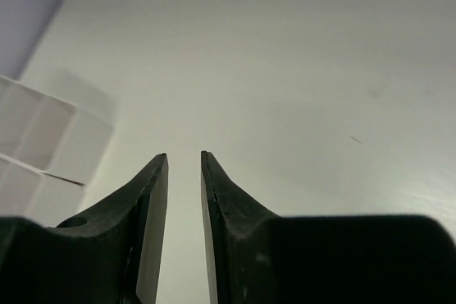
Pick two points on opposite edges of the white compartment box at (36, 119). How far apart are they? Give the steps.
Real size ≈ 9.1 cm
Endpoints: (19, 160), (47, 95)
Apparent size = √((47 − 19)² + (160 − 95)²) = 71 px
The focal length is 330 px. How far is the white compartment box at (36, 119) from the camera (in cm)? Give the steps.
Depth = focal length × real size / apparent size = 330 × 9.1 / 71 = 42.3 cm
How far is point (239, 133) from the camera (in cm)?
37.0
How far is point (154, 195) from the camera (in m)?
0.113
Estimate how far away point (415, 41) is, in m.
0.313
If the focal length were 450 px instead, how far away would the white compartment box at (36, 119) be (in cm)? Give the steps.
Depth = focal length × real size / apparent size = 450 × 9.1 / 71 = 57.7 cm
